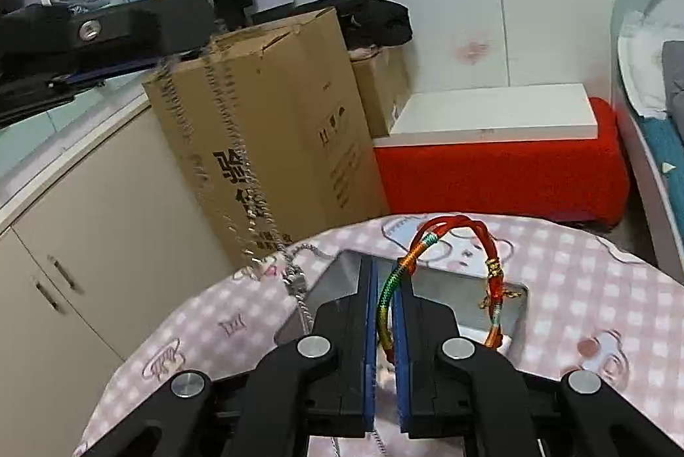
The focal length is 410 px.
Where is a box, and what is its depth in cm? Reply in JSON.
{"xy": [383, 85], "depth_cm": 121.6}
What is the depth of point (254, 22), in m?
1.37
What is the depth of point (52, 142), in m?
0.77
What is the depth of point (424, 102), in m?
1.40
